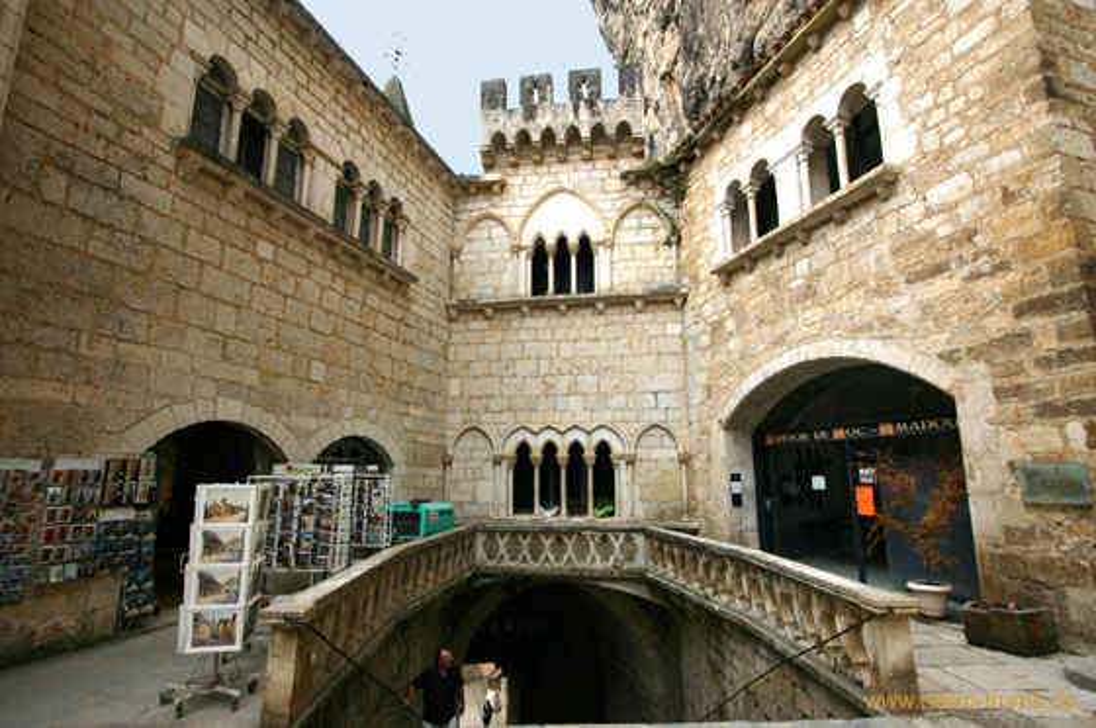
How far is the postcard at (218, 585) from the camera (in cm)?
359.6
